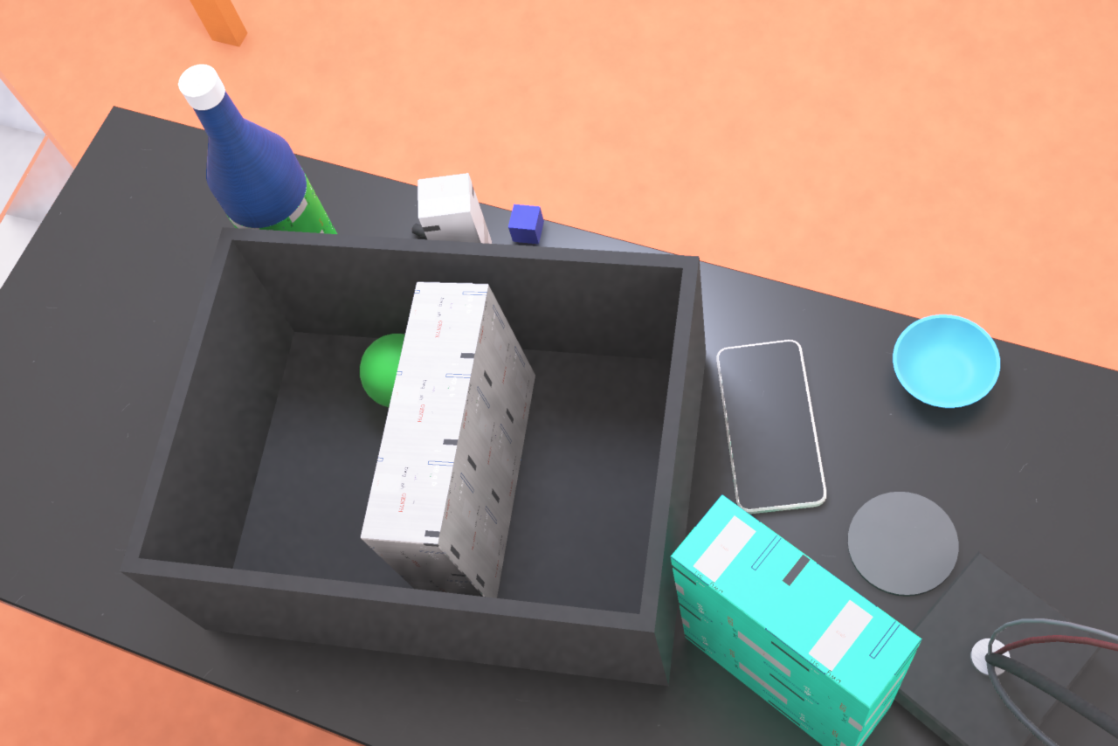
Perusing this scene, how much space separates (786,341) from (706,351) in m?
0.072

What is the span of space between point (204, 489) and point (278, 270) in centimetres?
19.8

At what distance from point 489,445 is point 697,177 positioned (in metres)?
1.188

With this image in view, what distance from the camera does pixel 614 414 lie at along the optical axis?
115.3 cm

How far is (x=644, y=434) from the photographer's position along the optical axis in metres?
1.141

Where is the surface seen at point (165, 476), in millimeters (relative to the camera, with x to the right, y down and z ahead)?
(-303, 80, 1002)

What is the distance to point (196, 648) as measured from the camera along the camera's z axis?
3.652 feet

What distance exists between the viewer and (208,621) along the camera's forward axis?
108.6cm

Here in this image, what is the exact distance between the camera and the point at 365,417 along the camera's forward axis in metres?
1.184

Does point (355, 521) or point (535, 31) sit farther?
point (535, 31)

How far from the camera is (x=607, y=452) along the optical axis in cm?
113.8

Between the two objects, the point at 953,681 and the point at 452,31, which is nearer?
the point at 953,681

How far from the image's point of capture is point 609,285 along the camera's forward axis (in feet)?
3.474

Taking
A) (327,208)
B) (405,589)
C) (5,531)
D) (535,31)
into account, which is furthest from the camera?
(535,31)

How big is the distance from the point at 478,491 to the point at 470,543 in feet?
0.138

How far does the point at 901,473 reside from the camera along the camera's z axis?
109.7 centimetres

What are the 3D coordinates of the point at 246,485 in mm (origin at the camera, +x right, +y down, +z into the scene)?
(-277, 99, 1153)
